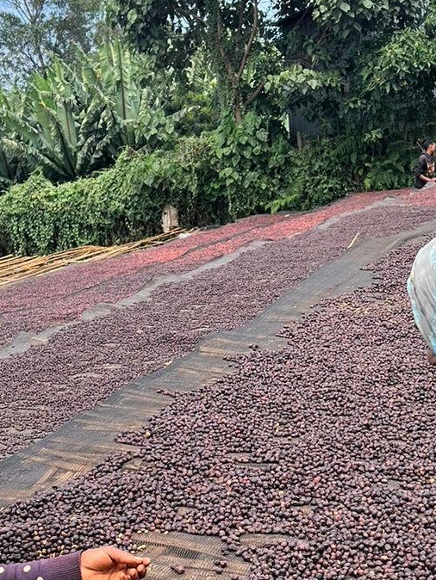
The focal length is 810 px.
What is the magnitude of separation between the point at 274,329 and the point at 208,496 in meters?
2.54

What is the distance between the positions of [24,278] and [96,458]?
1006 cm

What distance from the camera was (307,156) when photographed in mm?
17316

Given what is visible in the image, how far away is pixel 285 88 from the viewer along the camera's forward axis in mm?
16267

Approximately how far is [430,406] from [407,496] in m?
0.91

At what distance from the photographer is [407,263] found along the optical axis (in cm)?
665

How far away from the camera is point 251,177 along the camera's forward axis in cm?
1669

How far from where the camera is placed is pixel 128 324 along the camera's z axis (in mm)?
6776

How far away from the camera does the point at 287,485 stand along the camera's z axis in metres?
2.99

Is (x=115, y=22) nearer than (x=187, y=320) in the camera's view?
No

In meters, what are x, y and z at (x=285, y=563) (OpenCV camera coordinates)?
(0.20, 0.82, 2.42)

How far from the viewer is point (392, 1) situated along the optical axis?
53.2ft

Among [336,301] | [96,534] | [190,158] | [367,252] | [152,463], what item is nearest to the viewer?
[96,534]

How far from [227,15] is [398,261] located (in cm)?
1180

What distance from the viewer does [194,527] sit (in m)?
2.72

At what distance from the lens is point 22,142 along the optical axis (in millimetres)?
18909

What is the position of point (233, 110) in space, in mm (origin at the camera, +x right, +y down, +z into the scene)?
(332, -3859, 17594)

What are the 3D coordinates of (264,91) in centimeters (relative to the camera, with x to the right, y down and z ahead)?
(96, -409, 1686)

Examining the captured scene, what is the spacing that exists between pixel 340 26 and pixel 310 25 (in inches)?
44.3

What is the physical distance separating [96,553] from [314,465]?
3.57ft

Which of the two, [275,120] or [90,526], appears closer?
[90,526]

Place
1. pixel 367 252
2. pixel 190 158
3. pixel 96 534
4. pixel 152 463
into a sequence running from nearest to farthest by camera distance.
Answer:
pixel 96 534 < pixel 152 463 < pixel 367 252 < pixel 190 158

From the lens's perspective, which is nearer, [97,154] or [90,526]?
[90,526]
